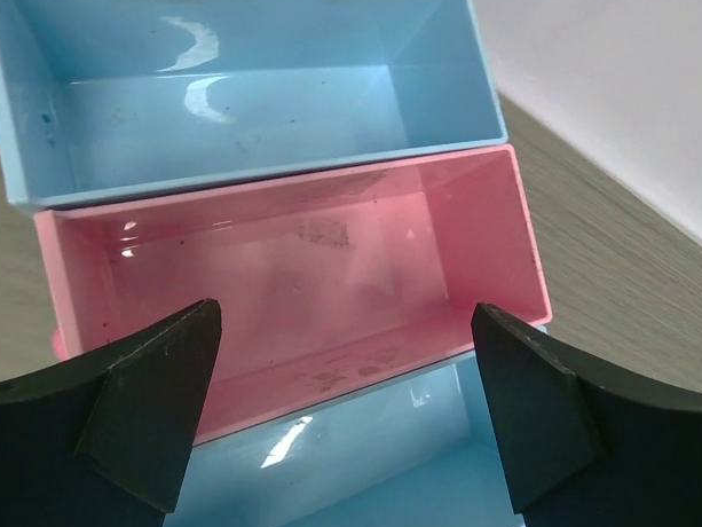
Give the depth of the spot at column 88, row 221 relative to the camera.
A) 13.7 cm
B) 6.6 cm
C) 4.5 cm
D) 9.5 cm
A) 13.7 cm
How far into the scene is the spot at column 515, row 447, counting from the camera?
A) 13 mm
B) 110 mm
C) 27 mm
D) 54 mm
B) 110 mm
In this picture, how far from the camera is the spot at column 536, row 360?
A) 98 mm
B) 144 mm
A) 98 mm
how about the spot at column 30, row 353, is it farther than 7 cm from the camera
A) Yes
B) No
A) Yes
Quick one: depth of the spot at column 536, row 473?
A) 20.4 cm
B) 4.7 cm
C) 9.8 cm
C) 9.8 cm
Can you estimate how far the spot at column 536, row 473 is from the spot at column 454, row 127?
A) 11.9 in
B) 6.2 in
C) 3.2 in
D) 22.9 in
B) 6.2 in
